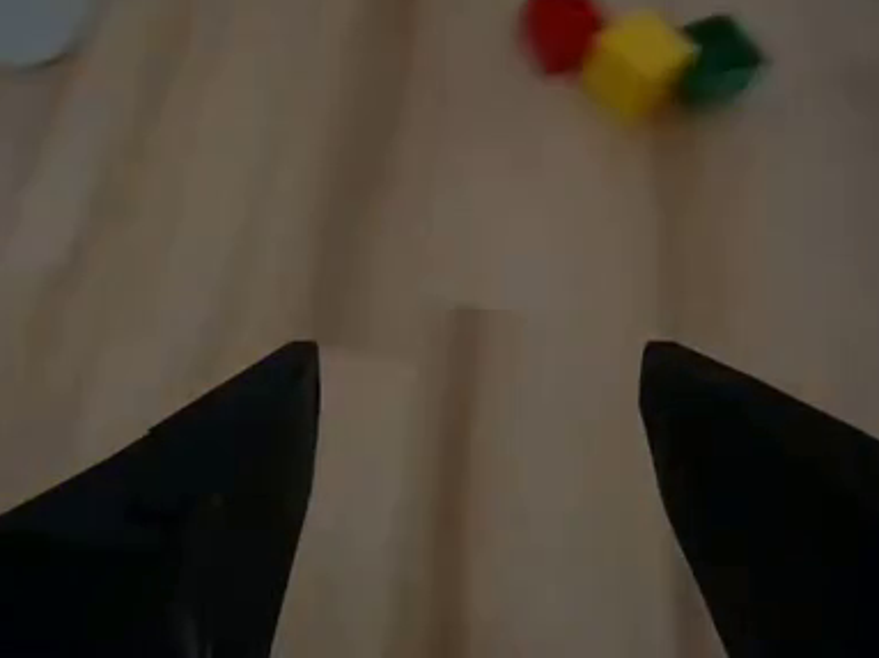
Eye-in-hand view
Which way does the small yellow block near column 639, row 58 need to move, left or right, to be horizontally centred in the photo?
left
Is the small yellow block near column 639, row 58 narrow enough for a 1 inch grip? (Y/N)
N
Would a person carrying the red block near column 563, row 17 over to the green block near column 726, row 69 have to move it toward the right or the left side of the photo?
right
